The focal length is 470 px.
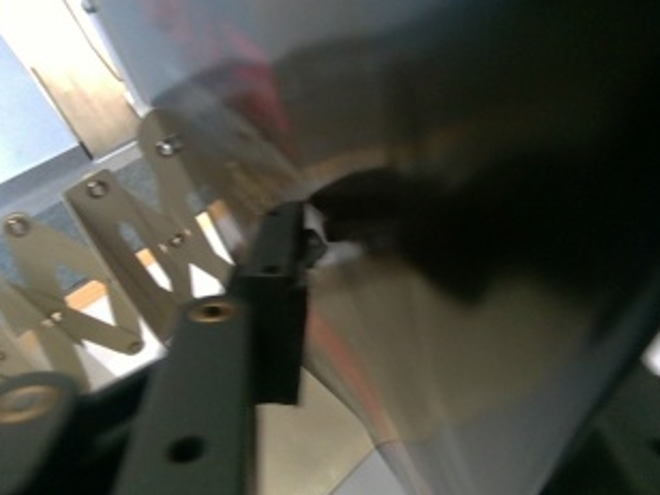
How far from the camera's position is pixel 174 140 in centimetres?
24.3

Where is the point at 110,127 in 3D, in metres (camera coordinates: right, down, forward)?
(-0.854, -0.468, 1.818)

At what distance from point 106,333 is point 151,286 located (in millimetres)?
46

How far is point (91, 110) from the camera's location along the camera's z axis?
1930mm

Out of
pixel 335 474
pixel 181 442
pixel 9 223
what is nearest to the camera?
pixel 181 442

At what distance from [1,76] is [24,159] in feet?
0.91

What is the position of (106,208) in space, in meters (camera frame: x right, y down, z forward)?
(-0.112, -0.019, 0.235)

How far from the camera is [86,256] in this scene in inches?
9.69

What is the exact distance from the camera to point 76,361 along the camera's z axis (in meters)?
0.28

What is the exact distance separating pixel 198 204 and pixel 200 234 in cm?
2.3

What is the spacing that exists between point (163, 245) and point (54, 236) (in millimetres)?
59

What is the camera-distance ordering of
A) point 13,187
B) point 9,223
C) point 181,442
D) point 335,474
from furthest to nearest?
point 13,187
point 335,474
point 9,223
point 181,442

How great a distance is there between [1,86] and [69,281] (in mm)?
1520

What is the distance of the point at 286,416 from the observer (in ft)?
0.94

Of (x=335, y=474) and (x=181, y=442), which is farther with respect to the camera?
(x=335, y=474)

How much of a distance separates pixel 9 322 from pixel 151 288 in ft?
0.23

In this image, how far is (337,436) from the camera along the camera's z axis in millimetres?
274

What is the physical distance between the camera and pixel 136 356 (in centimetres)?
31.0

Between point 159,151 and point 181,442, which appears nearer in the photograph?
point 181,442

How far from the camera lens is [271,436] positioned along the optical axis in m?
0.28

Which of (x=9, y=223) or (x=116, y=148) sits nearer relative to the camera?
(x=9, y=223)

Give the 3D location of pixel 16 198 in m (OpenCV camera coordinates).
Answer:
(-1.065, -0.168, 1.585)

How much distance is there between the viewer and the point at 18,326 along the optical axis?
24.0 centimetres
